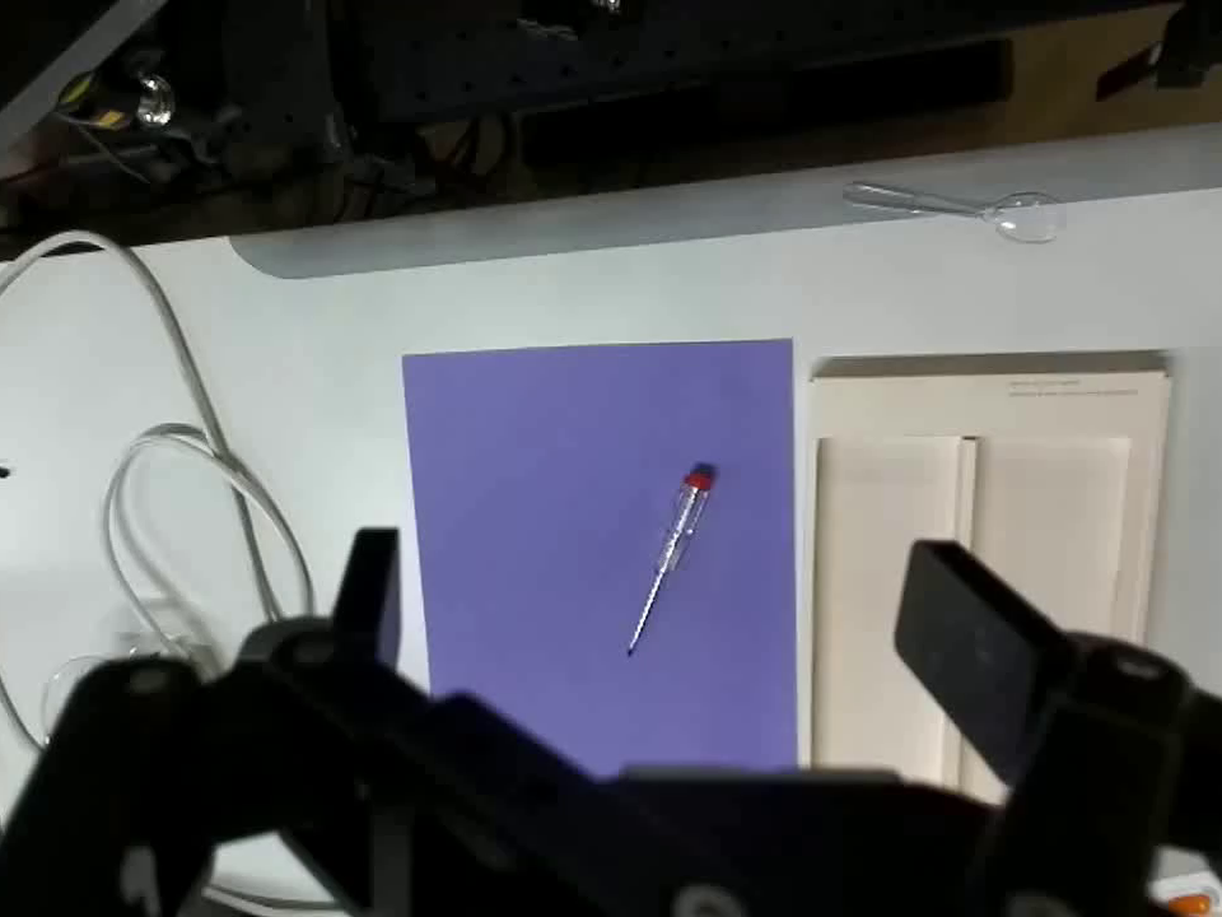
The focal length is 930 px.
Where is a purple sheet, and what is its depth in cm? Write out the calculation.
Pixel: (563, 434)
Opposite edges: (422, 567), (793, 553)
Size in the image = √((793 − 422)² + (567 − 553)²) = 371 px
Physical size ≈ 25.6 cm
Distance = focal length × physical size ÷ size in the image = 930 × 25.6 ÷ 371 = 64.2 cm
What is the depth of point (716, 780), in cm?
9.8
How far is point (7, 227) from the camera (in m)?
0.759
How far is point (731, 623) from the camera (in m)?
0.624
